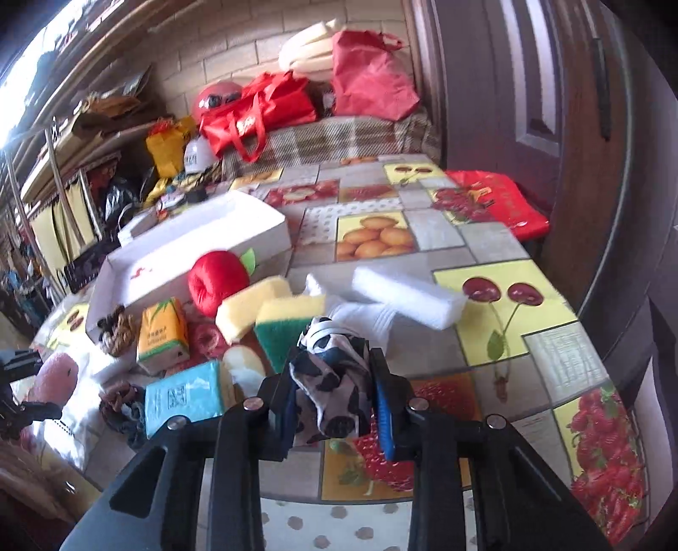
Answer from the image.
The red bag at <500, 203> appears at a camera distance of 56.3 centimetres.
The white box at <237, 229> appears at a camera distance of 40.9 centimetres.
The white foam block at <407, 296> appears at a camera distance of 18.6 centimetres.
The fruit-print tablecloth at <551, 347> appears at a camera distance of 15.3 centimetres.
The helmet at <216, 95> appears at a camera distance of 72.2 centimetres.
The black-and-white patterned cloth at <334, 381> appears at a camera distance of 8.9 centimetres.
